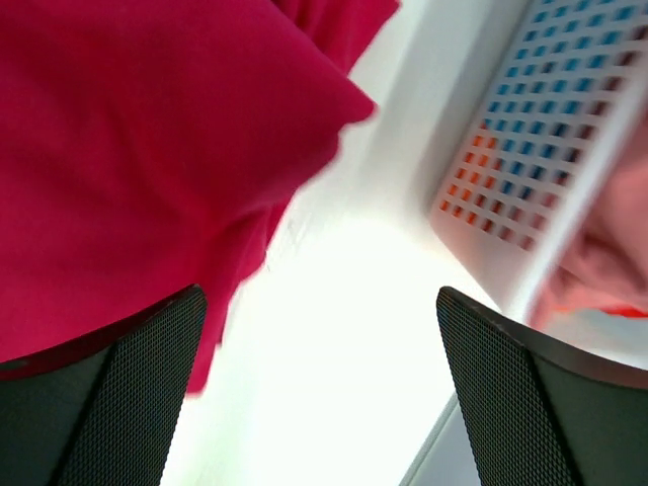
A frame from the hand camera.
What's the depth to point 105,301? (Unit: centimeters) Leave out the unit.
18.1
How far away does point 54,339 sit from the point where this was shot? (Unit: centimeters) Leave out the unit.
17.4
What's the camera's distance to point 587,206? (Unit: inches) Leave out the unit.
6.3
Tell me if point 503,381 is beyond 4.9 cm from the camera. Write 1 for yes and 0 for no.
1
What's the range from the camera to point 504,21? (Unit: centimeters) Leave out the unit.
23.2
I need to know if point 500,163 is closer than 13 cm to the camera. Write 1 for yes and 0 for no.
0
